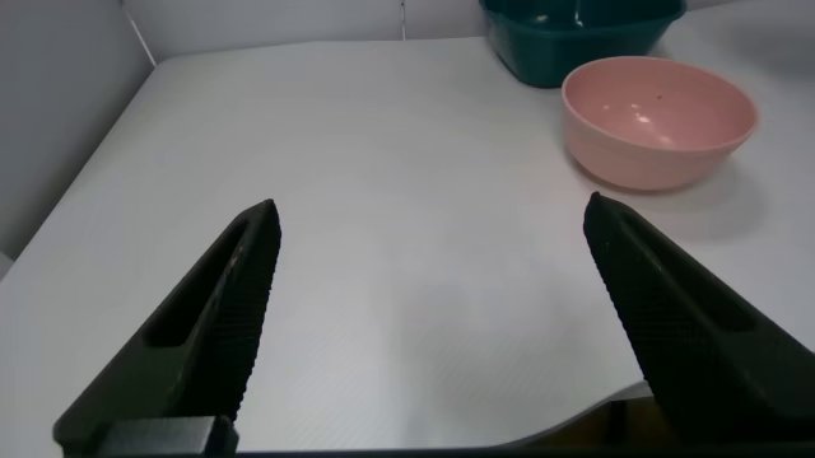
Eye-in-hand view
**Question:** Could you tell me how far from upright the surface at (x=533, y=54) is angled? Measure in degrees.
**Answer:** around 23 deg

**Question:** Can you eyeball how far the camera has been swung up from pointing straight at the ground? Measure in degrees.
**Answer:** around 43 deg

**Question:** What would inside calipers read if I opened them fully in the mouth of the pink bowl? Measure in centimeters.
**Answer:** around 13.2 cm

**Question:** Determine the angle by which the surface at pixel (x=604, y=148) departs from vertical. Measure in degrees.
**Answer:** around 14 deg

